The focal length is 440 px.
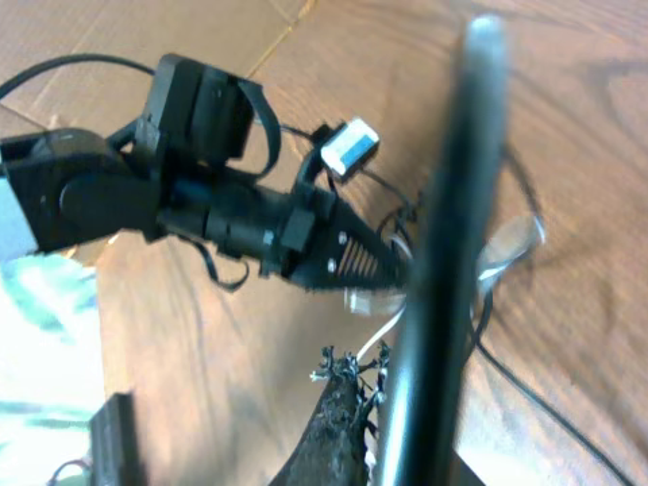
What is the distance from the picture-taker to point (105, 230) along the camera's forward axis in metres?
0.285

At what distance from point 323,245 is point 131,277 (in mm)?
546

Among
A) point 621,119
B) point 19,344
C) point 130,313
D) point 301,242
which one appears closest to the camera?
point 301,242

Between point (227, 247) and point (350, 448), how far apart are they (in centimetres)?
26.7

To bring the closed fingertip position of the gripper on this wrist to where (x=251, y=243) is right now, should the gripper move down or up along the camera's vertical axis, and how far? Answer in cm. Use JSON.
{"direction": "up", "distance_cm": 3.4}

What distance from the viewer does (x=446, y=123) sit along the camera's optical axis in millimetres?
441

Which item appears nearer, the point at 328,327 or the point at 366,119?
the point at 328,327

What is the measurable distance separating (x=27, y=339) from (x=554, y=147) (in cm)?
103.7

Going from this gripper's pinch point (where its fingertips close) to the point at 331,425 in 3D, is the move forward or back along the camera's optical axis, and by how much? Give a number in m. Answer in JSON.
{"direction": "back", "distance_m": 0.023}

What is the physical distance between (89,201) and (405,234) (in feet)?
0.863

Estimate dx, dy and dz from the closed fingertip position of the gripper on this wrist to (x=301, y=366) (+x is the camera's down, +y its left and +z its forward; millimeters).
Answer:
(88, 29, 343)

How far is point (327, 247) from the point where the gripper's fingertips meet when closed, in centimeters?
21.9

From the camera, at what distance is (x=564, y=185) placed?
0.334 metres

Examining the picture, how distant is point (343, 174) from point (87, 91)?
0.567m

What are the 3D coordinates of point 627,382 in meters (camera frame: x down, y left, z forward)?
(0.088, -0.191, 0.259)

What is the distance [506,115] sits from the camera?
0.396 m

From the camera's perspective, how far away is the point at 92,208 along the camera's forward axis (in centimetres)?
27.5

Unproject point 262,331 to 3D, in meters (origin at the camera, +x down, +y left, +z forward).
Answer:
(0.098, 0.067, 0.495)

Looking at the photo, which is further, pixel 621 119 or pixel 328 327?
pixel 328 327

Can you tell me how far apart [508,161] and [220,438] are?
0.401 meters

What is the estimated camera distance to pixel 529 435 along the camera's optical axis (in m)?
0.284

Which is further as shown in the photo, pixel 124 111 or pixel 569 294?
pixel 124 111

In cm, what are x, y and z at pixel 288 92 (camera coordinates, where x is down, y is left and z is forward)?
(-22.8, 5.3, 66.8)

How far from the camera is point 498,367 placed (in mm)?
314

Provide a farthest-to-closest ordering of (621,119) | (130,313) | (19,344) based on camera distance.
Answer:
(19,344) > (130,313) > (621,119)

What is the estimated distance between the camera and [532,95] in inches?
15.18

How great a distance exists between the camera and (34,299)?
2.950 feet
